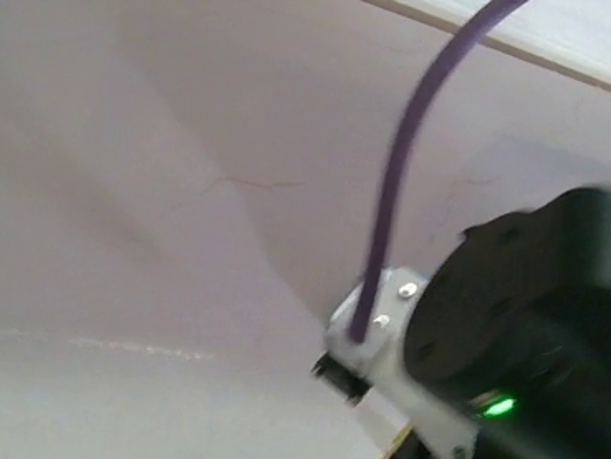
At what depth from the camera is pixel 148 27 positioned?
0.537 m

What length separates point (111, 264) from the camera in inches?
15.59

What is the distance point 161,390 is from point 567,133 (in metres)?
0.582

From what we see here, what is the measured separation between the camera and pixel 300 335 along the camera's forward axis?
0.431m

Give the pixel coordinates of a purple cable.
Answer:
(419, 100)

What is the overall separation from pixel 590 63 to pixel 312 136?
514mm

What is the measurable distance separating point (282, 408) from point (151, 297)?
10.6 cm

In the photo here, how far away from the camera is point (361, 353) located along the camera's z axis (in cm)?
25.2

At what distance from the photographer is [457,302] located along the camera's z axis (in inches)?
7.25

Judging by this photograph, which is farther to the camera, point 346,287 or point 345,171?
point 345,171

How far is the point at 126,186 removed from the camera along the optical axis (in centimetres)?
43.6

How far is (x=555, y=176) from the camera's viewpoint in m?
0.696

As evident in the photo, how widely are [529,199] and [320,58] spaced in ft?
0.794

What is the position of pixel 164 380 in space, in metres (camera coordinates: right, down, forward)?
(-0.082, 0.087, 0.368)

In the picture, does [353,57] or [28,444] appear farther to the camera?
[353,57]

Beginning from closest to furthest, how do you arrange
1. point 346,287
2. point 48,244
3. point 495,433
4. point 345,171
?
point 495,433 < point 48,244 < point 346,287 < point 345,171

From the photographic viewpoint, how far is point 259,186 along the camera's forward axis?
49.3 cm

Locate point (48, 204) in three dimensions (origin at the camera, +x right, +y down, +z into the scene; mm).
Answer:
(-161, -15, 399)
